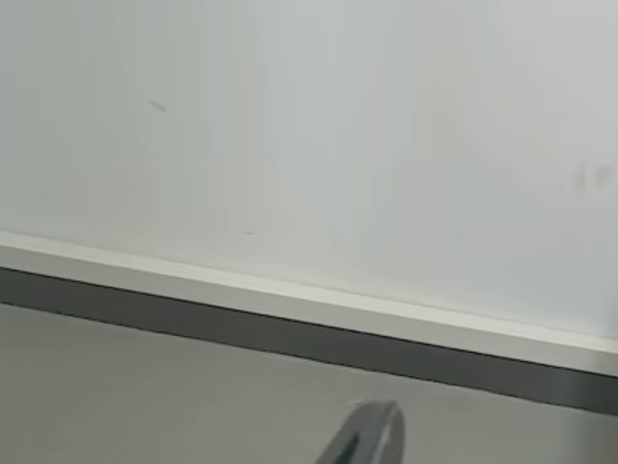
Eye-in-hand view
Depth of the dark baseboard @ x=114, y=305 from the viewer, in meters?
0.664 m

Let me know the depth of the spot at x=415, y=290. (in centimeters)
56.3 cm

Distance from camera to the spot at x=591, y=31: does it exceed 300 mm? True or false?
true

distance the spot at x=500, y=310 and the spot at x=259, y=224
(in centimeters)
18.0 cm

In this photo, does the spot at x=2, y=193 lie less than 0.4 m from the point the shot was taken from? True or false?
false

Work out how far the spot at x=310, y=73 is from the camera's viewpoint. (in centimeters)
49.9 cm

